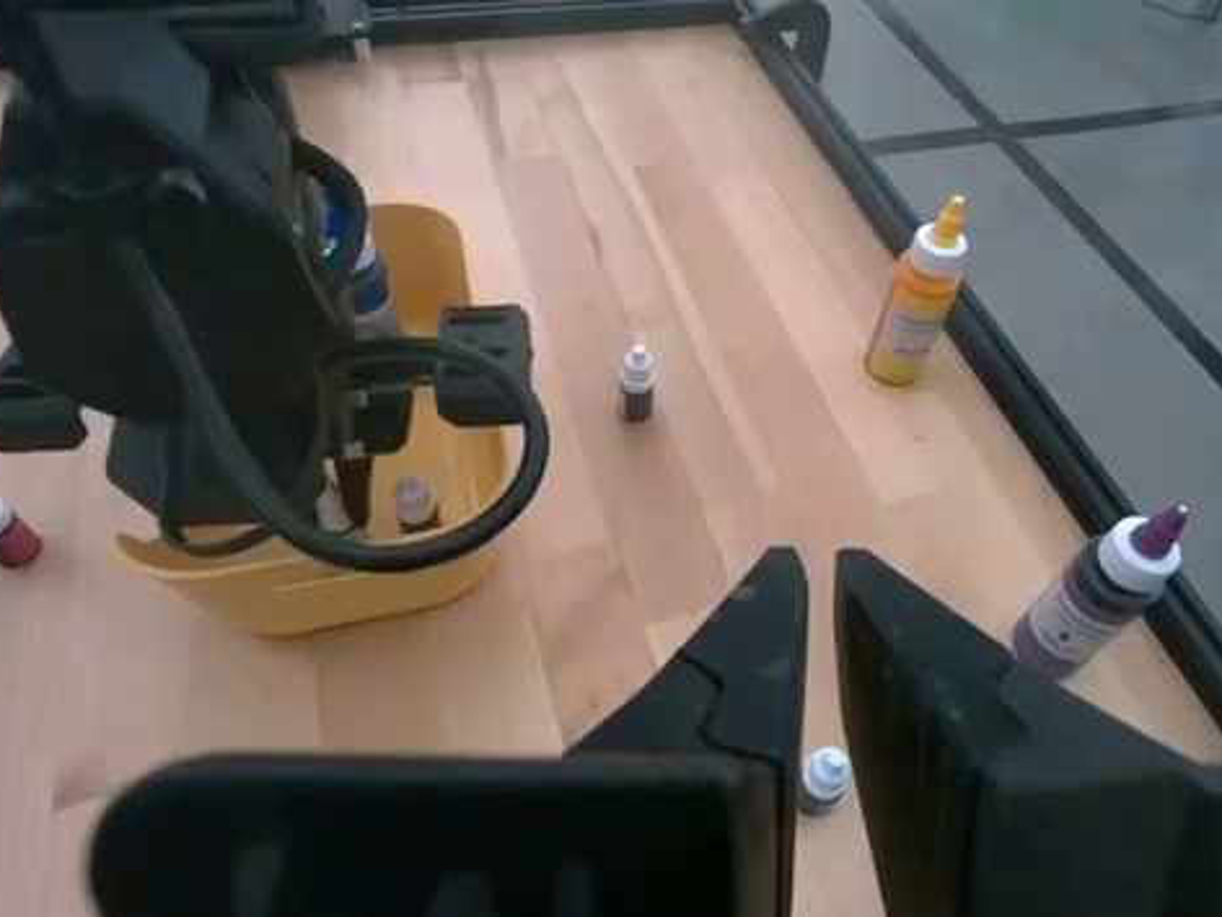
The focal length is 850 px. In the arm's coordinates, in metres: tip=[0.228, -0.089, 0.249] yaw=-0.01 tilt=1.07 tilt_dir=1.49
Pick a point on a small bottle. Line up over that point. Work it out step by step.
Small bottle: at (824, 773)
Where the gripper would land: below the picture
Gap right in the picture ≈ 0.058 m
Gap up in the picture ≈ 0.067 m
Picture right, in the arm's axes = (cos(yaw), sin(yaw)) = (cos(-0.01), sin(-0.01)) = (1.000, -0.010)
Picture up, in the arm's axes = (-sin(yaw), cos(yaw)) = (0.010, 1.000)
Move = gap right · picture right + gap up · picture up = 0.058 · (1.000, -0.010) + 0.067 · (0.010, 1.000) = (0.059, 0.066) m
Target = tip + move = (0.228, -0.089) + (0.059, 0.066) = (0.287, -0.023) m
Distance to move = √(0.059² + 0.066²) = 0.089 m
Already lined up (within 0.02 m)? 0.089 ≥ 0.02, so no
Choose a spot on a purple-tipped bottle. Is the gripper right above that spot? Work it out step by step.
Purple-tipped bottle: at (1096, 594)
Where the gripper would land: below the picture
Gap right in the picture ≈ 0.166 m
Gap up in the picture ≈ 0.126 m
Picture right, in the arm's axes = (cos(yaw), sin(yaw)) = (cos(-0.01), sin(-0.01)) = (1.000, -0.010)
Picture up, in the arm's axes = (-sin(yaw), cos(yaw)) = (0.010, 1.000)
Move = gap right · picture right + gap up · picture up = 0.166 · (1.000, -0.010) + 0.126 · (0.010, 1.000) = (0.167, 0.124) m
Target = tip + move = (0.228, -0.089) + (0.167, 0.124) = (0.395, 0.035) m
Distance to move = √(0.167² + 0.124²) = 0.208 m
Lined up (within 0.02 m)? 0.208 ≥ 0.02, so no
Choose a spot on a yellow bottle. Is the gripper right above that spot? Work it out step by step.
Yellow bottle: at (917, 294)
Where the gripper would land: below the picture
Gap right in the picture ≈ 0.115 m
Gap up in the picture ≈ 0.303 m
Picture right, in the arm's axes = (cos(yaw), sin(yaw)) = (cos(-0.01), sin(-0.01)) = (1.000, -0.010)
Picture up, in the arm's axes = (-sin(yaw), cos(yaw)) = (0.010, 1.000)
Move = gap right · picture right + gap up · picture up = 0.115 · (1.000, -0.010) + 0.303 · (0.010, 1.000) = (0.118, 0.302) m
Target = tip + move = (0.228, -0.089) + (0.118, 0.302) = (0.346, 0.213) m
Distance to move = √(0.118² + 0.302²) = 0.324 m
Lined up (within 0.02 m)? 0.324 ≥ 0.02, so no
